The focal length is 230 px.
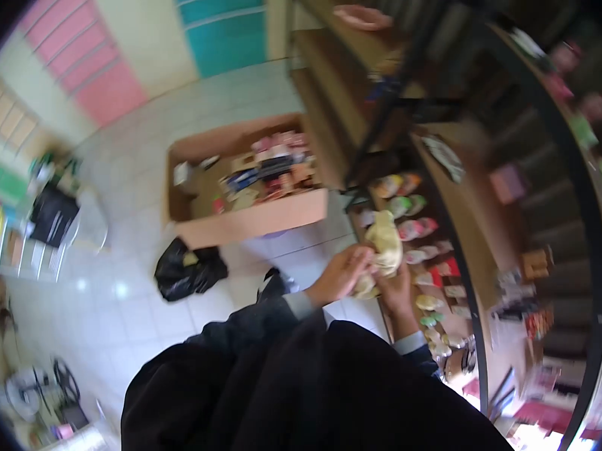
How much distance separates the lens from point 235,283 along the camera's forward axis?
1.271m

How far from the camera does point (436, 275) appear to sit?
0.728 meters

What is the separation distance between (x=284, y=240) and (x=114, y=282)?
48.39 inches

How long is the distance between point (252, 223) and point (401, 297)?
586 millimetres

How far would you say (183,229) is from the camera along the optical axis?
76.4cm

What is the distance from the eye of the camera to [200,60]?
1414mm

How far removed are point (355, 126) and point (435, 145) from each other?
1.820 ft

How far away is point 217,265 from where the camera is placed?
129.0 cm

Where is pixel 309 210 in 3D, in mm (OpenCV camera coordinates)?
(30, -53, 836)

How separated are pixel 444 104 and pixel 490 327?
2.317 feet

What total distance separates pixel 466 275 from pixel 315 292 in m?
0.462

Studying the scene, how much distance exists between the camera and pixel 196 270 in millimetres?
1224

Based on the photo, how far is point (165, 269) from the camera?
1.193 m

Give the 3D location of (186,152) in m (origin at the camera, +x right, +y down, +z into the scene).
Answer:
(-0.450, -0.287, 0.796)

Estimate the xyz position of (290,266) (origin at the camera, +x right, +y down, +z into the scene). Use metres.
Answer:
(-0.062, 0.236, 1.311)

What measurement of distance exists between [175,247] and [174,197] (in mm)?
580

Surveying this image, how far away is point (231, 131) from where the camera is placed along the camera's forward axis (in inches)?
31.54

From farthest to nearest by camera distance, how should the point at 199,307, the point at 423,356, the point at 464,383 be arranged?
the point at 199,307 > the point at 464,383 > the point at 423,356

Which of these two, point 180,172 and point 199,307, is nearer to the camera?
point 180,172

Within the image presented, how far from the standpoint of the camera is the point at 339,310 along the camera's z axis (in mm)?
1258

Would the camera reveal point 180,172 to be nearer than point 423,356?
No

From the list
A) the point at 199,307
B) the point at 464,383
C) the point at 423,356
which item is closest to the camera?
the point at 423,356
